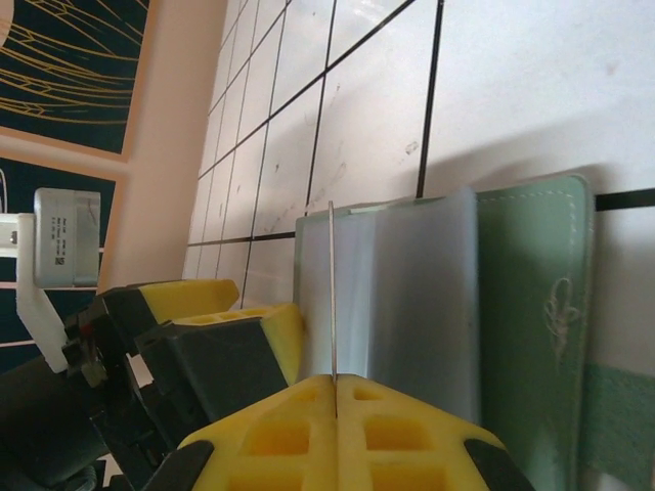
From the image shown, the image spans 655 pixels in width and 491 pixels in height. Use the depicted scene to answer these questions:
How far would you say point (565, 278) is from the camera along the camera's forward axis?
0.307 ft

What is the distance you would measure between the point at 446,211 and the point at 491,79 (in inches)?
1.85

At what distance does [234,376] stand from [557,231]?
4.96 inches

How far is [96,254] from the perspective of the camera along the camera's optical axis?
17.3cm

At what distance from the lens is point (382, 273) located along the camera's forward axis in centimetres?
14.4

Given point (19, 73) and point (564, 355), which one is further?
point (19, 73)

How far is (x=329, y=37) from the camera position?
249 mm

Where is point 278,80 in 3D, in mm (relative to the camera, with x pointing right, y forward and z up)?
(-39, 326, 137)

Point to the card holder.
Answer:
(532, 307)

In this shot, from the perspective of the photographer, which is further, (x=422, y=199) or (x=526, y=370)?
(x=422, y=199)

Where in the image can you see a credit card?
(333, 297)

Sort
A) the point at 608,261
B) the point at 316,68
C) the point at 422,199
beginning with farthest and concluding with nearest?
1. the point at 316,68
2. the point at 422,199
3. the point at 608,261

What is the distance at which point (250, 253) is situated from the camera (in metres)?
0.322

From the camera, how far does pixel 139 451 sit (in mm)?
162

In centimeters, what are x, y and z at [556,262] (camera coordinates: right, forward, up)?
(5.5, 9.6, -0.3)

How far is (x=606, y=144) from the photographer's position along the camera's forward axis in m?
0.094

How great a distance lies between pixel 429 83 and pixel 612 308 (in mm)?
106

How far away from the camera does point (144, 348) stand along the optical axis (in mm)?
149

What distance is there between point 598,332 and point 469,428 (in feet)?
0.148
